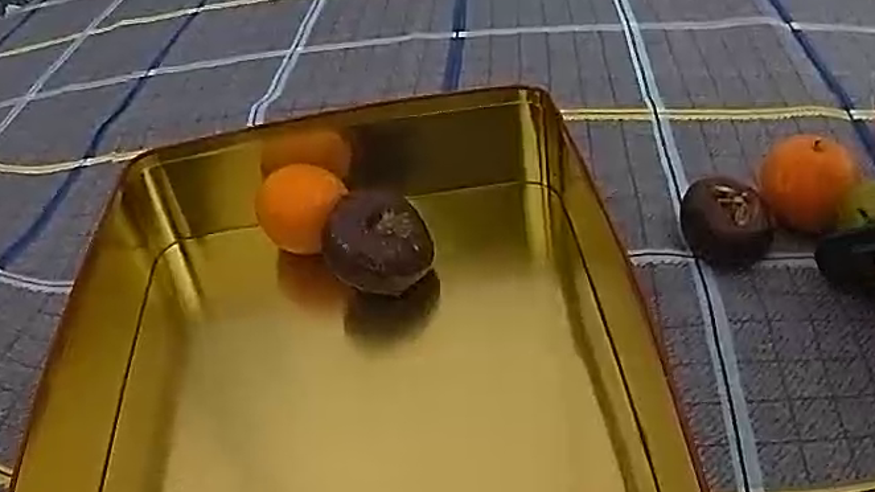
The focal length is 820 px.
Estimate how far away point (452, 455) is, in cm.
25.1
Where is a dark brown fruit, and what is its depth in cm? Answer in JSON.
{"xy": [378, 247], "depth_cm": 29.2}
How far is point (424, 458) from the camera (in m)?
0.252
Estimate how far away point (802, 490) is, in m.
0.216
